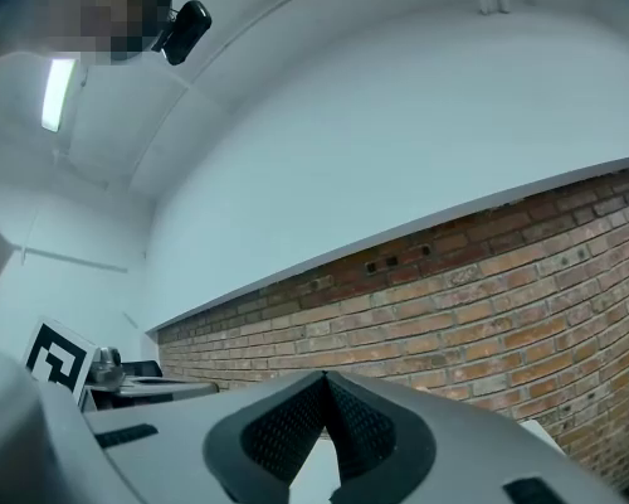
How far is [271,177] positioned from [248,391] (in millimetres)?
916

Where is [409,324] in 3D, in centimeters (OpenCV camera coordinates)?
(29.9, 22.4, 52.9)

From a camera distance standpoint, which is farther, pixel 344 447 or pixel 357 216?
pixel 357 216

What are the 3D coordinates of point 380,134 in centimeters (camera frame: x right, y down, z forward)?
(22.9, -43.0, 62.0)

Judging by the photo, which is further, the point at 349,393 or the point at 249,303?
the point at 249,303

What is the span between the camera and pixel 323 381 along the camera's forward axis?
9.1 cm

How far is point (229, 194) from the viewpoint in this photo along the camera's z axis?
1.048 meters

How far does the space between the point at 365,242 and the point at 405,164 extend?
279mm

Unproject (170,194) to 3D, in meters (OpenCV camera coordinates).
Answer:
(-1.616, -0.676, 1.883)

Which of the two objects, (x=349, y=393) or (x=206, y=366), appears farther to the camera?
(x=206, y=366)

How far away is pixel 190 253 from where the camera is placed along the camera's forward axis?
1151 millimetres

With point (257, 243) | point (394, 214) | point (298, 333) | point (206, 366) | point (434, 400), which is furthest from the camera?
point (206, 366)

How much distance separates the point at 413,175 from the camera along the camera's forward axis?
51.6cm

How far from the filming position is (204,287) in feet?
3.119

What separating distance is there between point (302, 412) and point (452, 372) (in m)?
0.601

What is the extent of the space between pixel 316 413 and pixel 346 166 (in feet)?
2.303

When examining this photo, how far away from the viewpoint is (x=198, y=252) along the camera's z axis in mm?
1086

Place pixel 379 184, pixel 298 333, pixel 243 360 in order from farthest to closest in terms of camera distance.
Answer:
pixel 243 360 → pixel 298 333 → pixel 379 184

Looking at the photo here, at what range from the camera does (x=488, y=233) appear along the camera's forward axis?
18.56 inches

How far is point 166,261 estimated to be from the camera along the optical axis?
1419 millimetres

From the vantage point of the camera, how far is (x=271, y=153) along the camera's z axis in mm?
937

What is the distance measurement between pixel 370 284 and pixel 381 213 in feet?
0.806

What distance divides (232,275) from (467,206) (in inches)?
36.22
